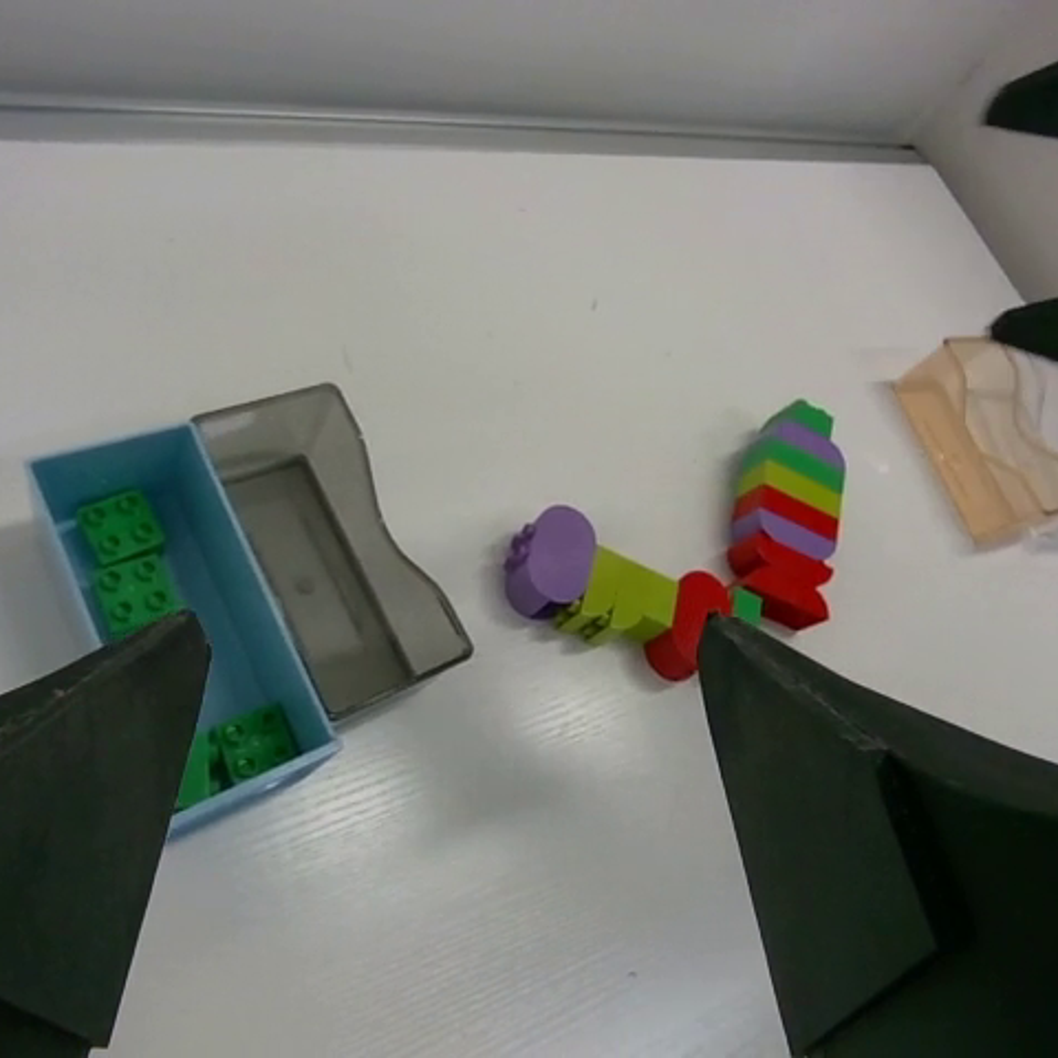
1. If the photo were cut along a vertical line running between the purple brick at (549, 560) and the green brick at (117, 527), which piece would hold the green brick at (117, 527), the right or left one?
left
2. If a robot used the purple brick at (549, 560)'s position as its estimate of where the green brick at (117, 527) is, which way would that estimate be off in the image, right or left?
right
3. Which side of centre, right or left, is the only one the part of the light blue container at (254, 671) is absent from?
right
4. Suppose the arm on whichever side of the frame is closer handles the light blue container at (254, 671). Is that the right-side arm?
no
